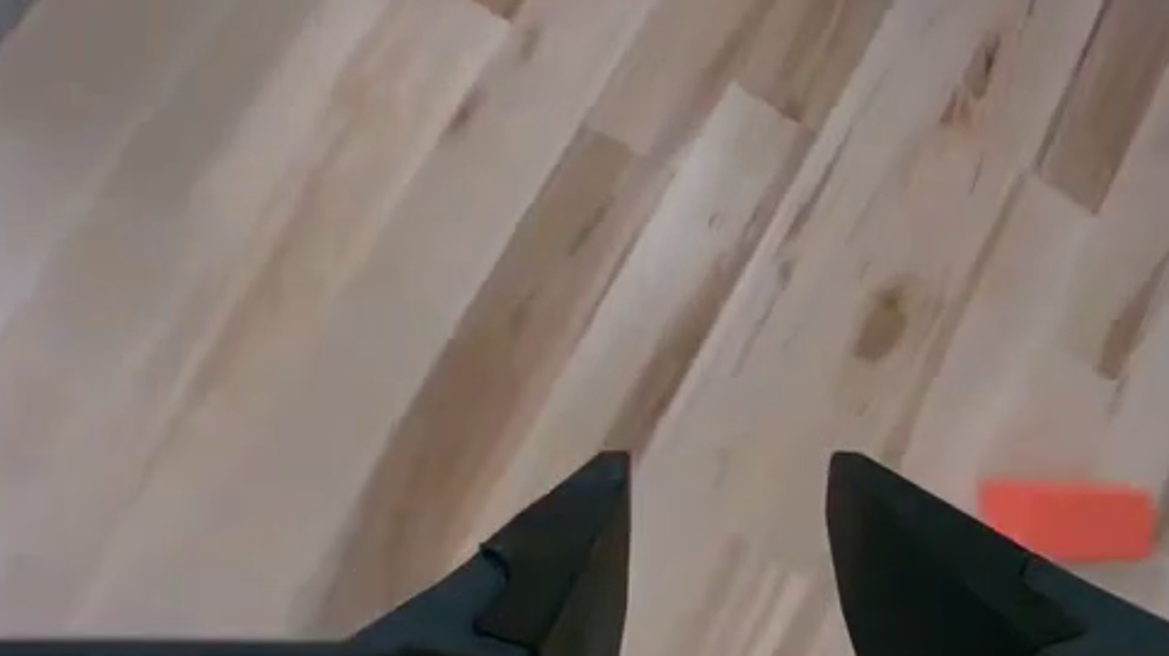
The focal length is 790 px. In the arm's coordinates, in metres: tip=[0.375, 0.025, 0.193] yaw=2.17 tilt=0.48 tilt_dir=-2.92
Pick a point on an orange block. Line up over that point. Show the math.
Orange block: pixel (1083, 521)
Where the gripper would land: (603, 455)
Gap right in the image: about 0.193 m
Gap up in the image: about -0.029 m
Image right, in the arm's axes = (cos(yaw), sin(yaw)) = (cos(2.17), sin(2.17)) = (-0.564, 0.826)
Image up, in the arm's axes = (-sin(yaw), cos(yaw)) = (-0.826, -0.564)
Move = gap right * image right + gap up * image up = 0.193 * (-0.564, 0.826) + (-0.029) * (-0.826, -0.564) = (-0.085, 0.176) m
Goal = tip + move = (0.375, 0.025) + (-0.085, 0.176) = (0.290, 0.201) m
Distance to move = sqrt((-0.085)^2 + 0.176^2) = 0.195 m
Lined up to begin with (within 0.02 m)? 0.195 >= 0.02, so no
